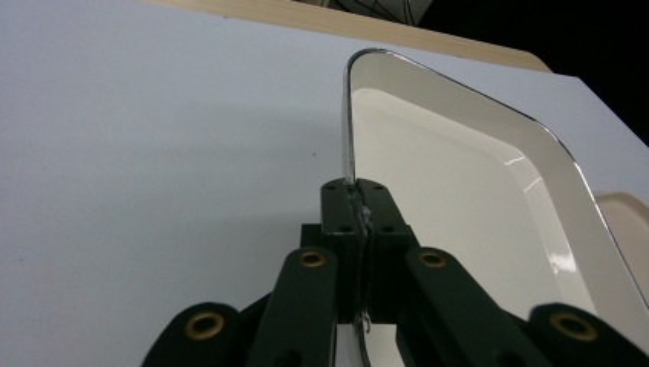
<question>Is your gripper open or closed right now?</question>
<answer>My gripper is closed, with its fingers together on the rim of a cream-coloured tray.</answer>
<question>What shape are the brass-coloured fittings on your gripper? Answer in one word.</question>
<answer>Round</answer>
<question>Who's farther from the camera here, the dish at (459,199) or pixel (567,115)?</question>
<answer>Pixel (567,115)</answer>
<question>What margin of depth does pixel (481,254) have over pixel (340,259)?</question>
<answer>8.9 cm</answer>
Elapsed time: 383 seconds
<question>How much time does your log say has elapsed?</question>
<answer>383 seconds</answer>
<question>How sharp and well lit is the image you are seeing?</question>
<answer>The image is a little soft and grainy, with fairly dim lighting.</answer>
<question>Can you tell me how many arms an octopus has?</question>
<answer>An octopus has eight arms.</answer>
